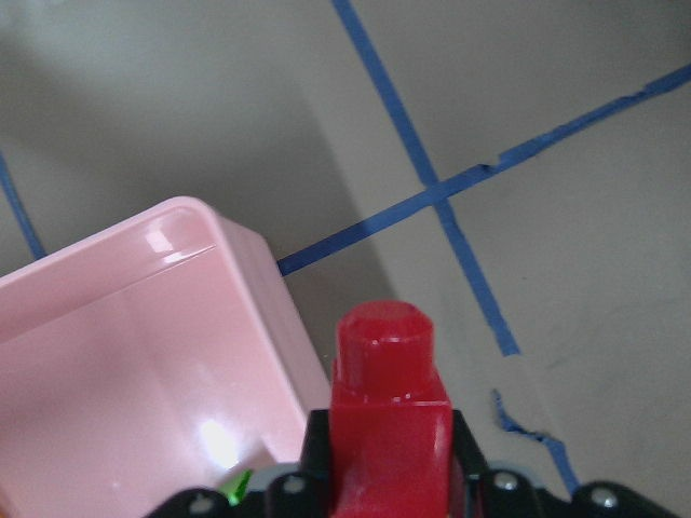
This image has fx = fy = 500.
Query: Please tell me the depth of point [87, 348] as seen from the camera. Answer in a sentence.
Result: Its depth is about 31.5 centimeters.
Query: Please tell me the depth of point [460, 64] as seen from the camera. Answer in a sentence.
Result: Its depth is about 29.0 centimeters.
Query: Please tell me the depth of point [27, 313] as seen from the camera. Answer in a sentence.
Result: Its depth is about 27.6 centimeters.
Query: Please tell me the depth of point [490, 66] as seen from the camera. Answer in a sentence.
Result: Its depth is about 28.9 centimeters.
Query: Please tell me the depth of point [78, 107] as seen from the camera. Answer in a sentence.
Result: Its depth is about 31.2 centimeters.
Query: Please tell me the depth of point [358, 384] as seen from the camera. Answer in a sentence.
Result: Its depth is about 13.2 centimeters.
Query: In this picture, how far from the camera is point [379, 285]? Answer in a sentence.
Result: The depth is 29.8 centimeters.
